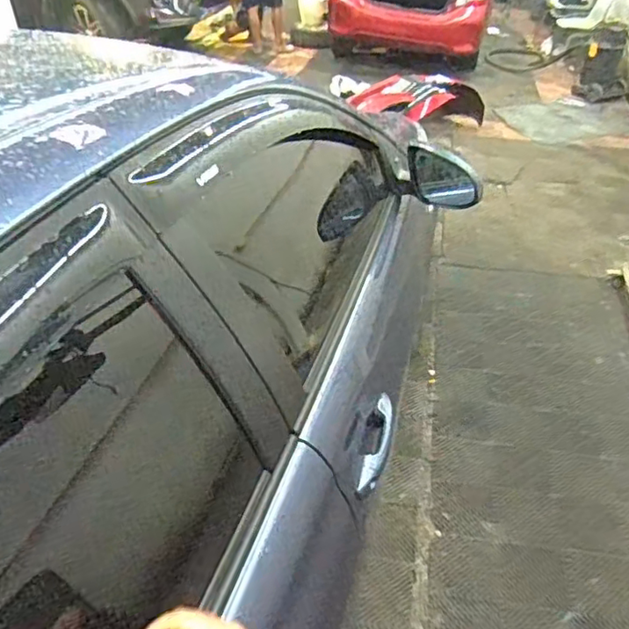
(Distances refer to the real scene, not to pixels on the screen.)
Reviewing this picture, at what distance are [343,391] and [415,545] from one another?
43.55 inches

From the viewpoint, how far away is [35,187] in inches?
21.46

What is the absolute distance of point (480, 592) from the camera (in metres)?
1.688

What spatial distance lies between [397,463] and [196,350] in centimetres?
153.6

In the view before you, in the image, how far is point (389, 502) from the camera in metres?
1.955

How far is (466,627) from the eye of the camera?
1620mm

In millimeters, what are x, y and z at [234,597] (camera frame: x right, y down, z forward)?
(-86, 308, 636)

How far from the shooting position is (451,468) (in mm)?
2050

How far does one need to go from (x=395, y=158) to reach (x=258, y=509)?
1194 millimetres

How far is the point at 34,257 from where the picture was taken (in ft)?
1.682

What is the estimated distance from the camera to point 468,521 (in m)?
1.875

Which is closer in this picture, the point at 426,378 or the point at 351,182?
the point at 351,182

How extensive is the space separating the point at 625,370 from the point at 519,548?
110.4 cm

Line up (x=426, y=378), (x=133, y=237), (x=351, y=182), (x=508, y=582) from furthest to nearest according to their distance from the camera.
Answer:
(x=426, y=378) > (x=508, y=582) > (x=351, y=182) > (x=133, y=237)

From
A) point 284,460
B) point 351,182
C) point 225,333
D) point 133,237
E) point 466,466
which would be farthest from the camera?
point 466,466

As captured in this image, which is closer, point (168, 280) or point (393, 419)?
point (168, 280)

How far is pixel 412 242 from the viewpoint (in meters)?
1.730

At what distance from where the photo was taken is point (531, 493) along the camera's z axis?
200.7 centimetres

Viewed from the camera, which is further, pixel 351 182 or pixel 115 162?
pixel 351 182

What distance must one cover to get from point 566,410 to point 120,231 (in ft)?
6.844

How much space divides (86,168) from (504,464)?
186.3cm

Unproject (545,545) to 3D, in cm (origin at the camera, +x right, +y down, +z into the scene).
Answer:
(74.0, 73.7, 183.2)

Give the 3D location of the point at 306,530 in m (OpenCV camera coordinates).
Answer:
(-0.011, 0.290, 0.784)
